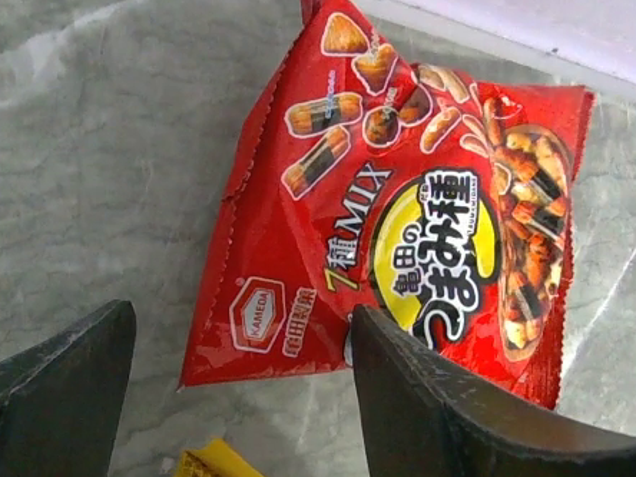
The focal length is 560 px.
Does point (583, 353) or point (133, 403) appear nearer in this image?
point (133, 403)

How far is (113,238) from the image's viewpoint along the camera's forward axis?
15.6 centimetres

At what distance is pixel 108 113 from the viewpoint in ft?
0.517

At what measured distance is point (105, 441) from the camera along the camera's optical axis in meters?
0.122

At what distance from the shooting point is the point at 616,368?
25.1 centimetres

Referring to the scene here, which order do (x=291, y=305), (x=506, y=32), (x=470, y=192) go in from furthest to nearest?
(x=506, y=32) > (x=470, y=192) > (x=291, y=305)

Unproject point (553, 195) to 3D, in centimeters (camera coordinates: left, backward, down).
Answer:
(-7.6, -19.1, -1.4)

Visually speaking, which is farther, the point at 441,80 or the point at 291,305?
the point at 441,80

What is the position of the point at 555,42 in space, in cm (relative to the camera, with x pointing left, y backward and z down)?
(-9.7, -24.0, -8.1)

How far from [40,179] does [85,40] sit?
0.140 ft

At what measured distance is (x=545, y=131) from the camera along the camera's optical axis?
0.625ft

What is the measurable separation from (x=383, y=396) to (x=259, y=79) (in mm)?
112

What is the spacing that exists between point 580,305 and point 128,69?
200 mm

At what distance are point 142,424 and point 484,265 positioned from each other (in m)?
0.109

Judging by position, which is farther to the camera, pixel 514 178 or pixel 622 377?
pixel 622 377

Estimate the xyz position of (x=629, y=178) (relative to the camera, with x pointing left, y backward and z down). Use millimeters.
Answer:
(-138, -262, -27)

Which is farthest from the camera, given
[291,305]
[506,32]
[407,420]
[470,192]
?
[506,32]

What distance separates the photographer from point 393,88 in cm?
15.8

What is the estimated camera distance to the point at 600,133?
25.5cm

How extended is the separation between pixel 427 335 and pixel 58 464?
0.327 ft

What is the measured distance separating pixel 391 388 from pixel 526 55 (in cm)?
18.1

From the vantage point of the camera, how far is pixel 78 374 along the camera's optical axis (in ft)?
0.344

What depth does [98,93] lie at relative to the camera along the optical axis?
157 mm
